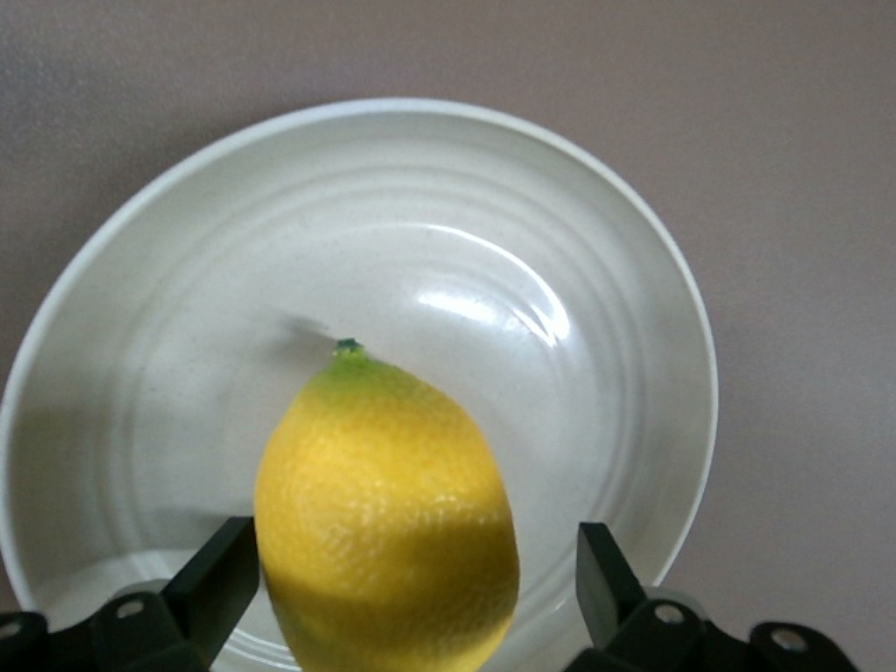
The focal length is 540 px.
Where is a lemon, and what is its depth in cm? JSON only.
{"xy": [385, 518], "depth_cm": 10.9}
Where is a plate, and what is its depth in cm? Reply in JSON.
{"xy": [560, 280], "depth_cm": 16.7}
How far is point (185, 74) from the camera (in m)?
0.133
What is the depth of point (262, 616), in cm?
16.3
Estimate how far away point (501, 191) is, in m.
0.148
